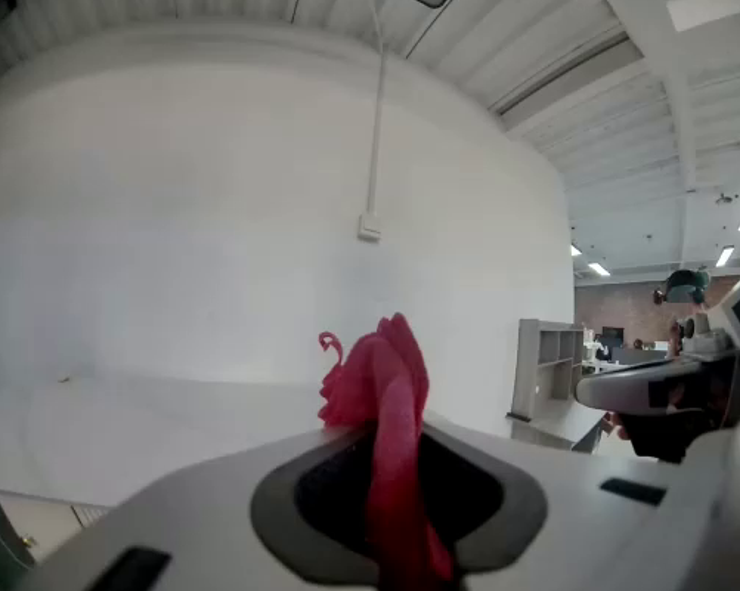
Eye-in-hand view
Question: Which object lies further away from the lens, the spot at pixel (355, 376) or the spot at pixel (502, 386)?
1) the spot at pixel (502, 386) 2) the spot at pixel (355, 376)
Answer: 1) the spot at pixel (502, 386)

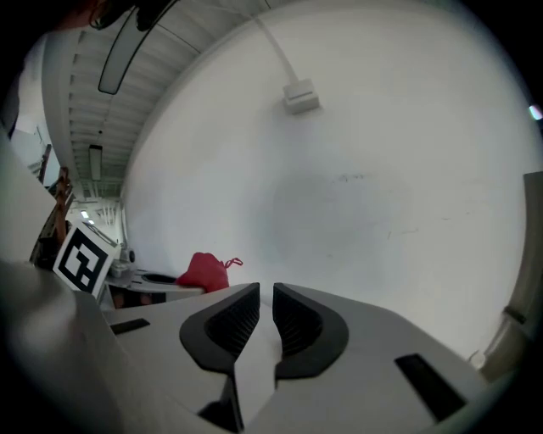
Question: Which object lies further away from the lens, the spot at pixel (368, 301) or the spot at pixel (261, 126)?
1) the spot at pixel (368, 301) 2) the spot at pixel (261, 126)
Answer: 2) the spot at pixel (261, 126)

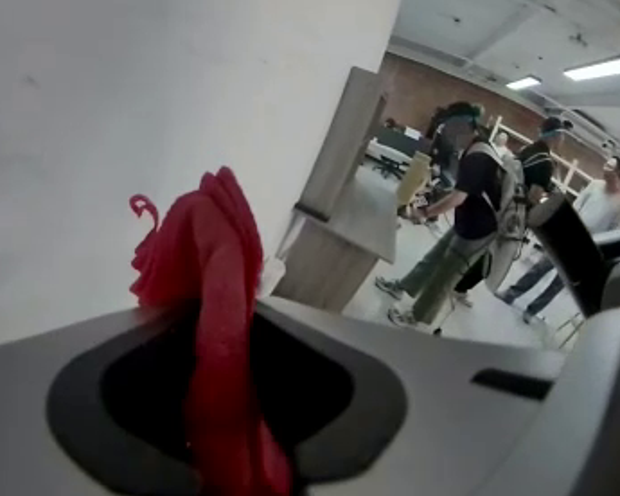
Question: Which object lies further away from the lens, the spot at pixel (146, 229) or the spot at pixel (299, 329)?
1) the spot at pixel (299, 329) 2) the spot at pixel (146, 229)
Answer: 2) the spot at pixel (146, 229)

